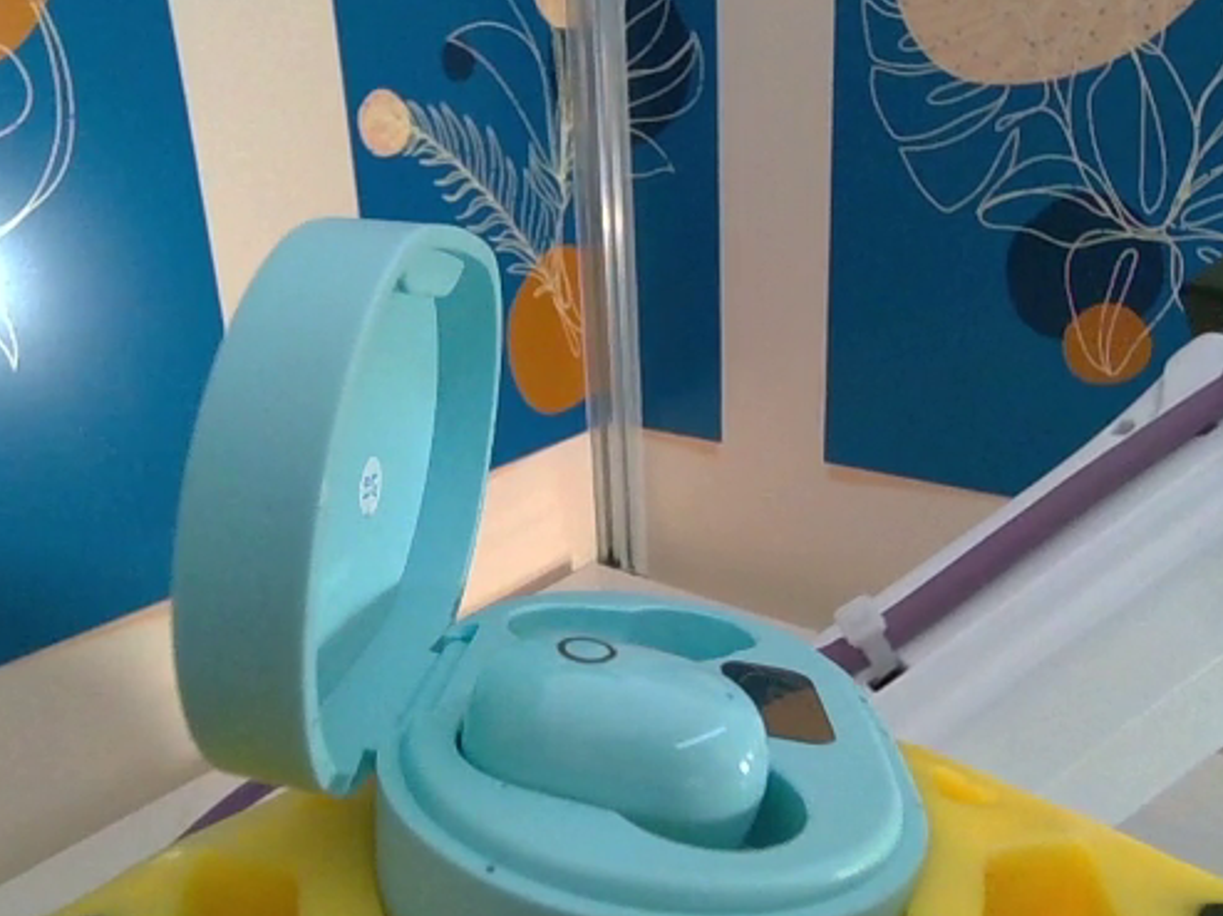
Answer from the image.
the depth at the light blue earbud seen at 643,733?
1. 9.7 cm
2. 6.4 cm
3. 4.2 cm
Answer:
2. 6.4 cm
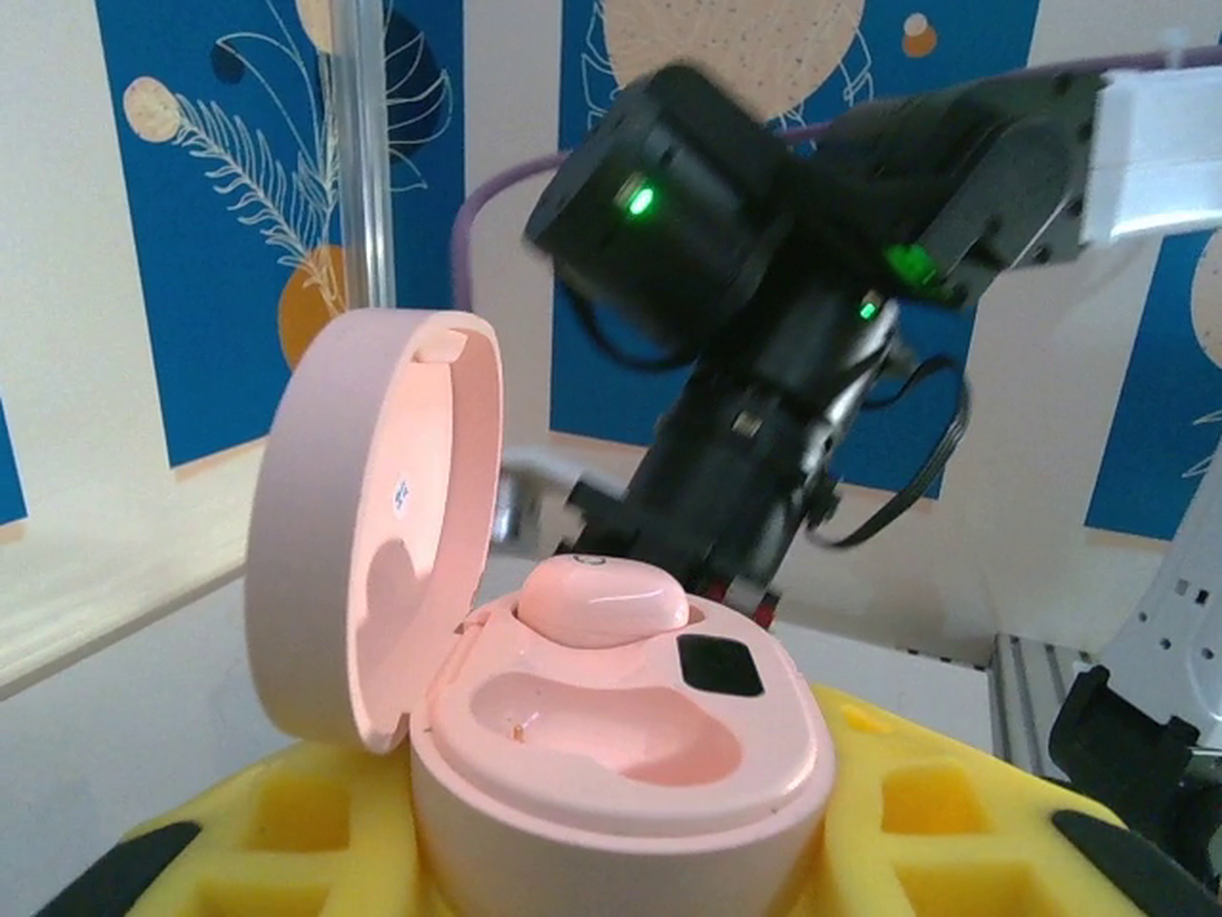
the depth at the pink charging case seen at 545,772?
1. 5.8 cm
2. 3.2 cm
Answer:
1. 5.8 cm
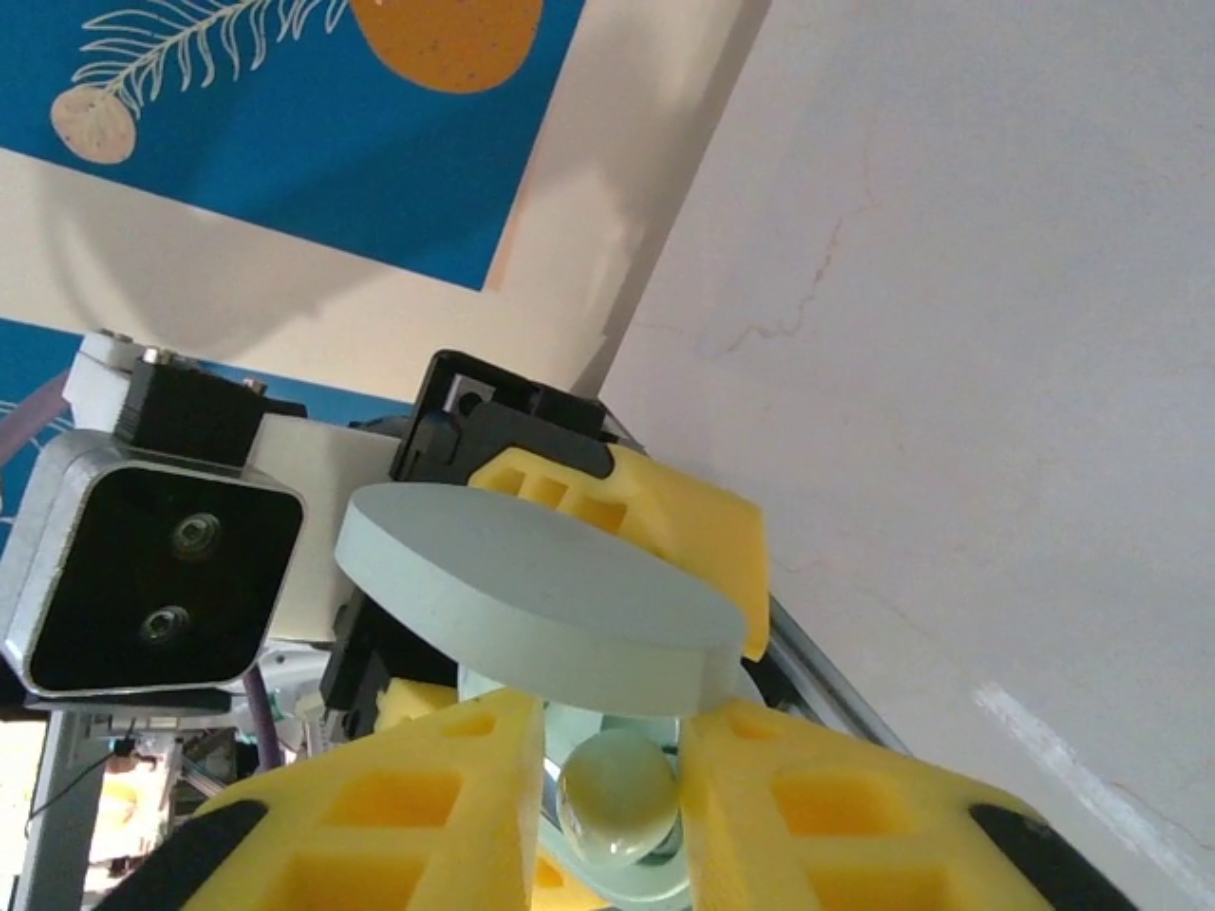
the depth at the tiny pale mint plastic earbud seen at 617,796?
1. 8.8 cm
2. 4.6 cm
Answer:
1. 8.8 cm
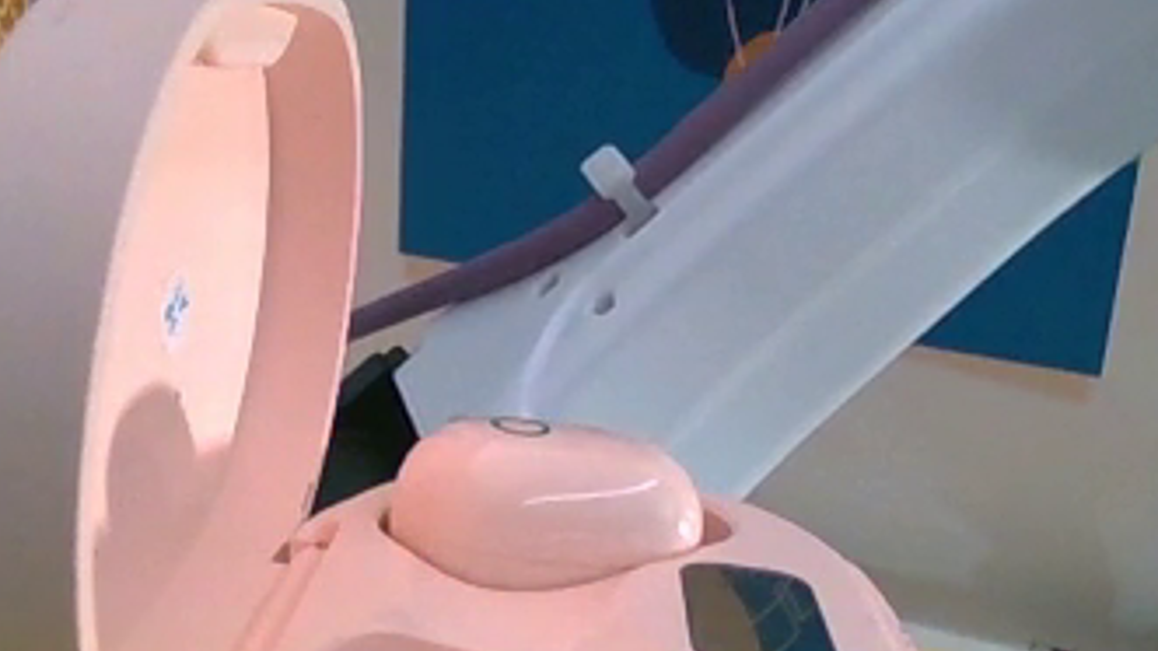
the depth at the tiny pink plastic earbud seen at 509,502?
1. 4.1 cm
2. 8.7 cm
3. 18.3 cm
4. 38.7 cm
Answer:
2. 8.7 cm
